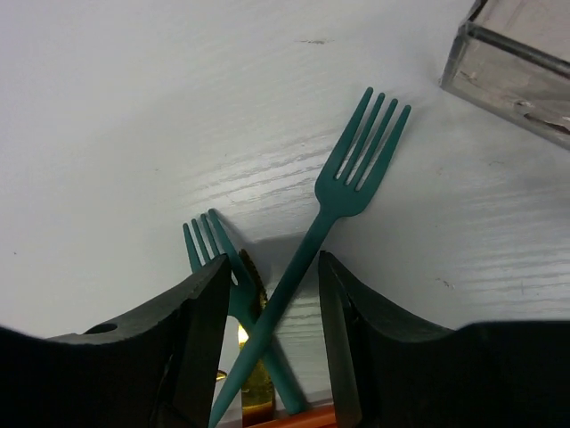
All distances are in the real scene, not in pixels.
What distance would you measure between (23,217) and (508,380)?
25.4 centimetres

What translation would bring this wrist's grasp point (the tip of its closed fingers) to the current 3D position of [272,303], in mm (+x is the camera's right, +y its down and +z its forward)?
(-1, 20, 9)

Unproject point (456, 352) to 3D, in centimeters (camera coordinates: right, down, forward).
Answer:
(1.9, 1.5, 3.8)

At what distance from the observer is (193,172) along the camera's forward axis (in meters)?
0.17

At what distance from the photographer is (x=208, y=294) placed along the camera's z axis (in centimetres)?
11.1

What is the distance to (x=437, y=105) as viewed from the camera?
12.8cm

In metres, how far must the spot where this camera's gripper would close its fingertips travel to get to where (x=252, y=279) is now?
0.02

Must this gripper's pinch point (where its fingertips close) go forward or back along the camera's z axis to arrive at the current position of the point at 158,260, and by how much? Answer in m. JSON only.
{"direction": "forward", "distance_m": 0.032}

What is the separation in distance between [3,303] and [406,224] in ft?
0.85

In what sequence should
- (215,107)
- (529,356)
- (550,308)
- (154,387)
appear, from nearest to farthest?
(529,356) → (154,387) → (550,308) → (215,107)

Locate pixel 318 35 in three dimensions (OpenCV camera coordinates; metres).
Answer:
(0.012, -0.071, 0.137)

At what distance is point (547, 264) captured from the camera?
12.4 centimetres

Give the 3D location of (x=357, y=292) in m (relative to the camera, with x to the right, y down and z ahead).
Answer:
(0.020, 0.021, 0.100)

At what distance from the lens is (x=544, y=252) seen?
0.12 m

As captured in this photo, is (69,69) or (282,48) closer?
(282,48)

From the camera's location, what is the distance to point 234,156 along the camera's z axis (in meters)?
0.16

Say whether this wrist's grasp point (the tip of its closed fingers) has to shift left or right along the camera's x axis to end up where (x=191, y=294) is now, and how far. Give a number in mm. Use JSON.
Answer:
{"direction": "left", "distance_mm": 21}

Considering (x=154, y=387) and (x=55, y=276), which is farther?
(x=55, y=276)

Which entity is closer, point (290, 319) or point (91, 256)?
point (290, 319)

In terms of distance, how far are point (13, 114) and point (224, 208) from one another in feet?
0.47

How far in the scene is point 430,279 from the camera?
0.454ft

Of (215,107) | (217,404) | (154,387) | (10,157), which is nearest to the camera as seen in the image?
(154,387)

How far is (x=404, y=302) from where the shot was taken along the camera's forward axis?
0.14 metres

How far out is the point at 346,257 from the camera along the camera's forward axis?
0.15 metres

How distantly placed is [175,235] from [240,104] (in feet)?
0.23

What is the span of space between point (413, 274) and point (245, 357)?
8.6 cm

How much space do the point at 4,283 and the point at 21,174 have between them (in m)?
0.08
